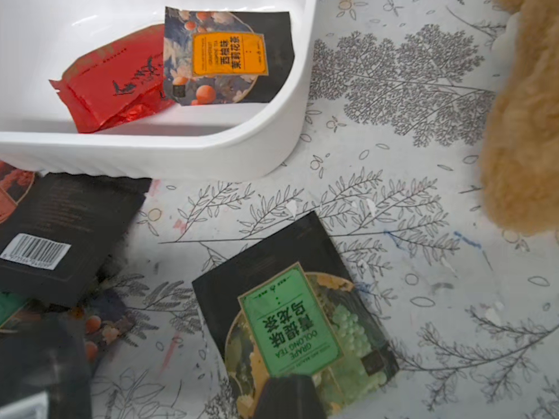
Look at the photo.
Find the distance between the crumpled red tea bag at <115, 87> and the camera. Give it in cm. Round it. Roughly 25 cm.
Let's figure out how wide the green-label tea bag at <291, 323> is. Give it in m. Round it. Just about 0.04 m.
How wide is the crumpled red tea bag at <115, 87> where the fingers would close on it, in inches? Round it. Just about 3 in.
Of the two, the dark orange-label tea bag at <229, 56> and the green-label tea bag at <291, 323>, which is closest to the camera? Pretty sure it's the green-label tea bag.
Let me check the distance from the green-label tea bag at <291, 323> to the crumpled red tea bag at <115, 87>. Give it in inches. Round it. 7 in or so.
